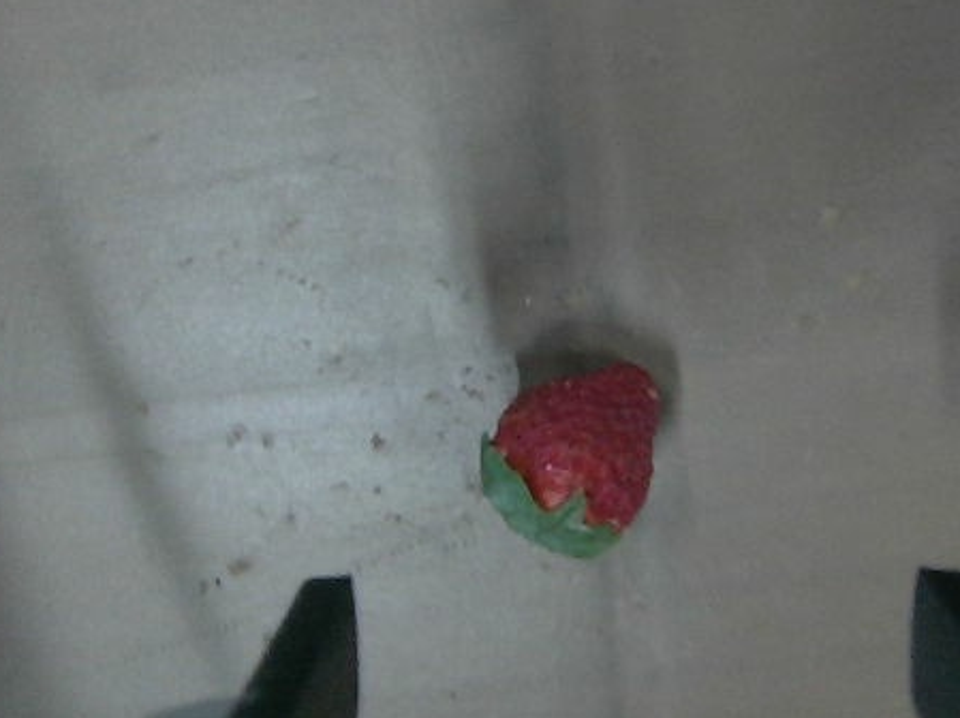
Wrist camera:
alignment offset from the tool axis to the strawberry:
left: 1 centimeter, up: 2 centimeters
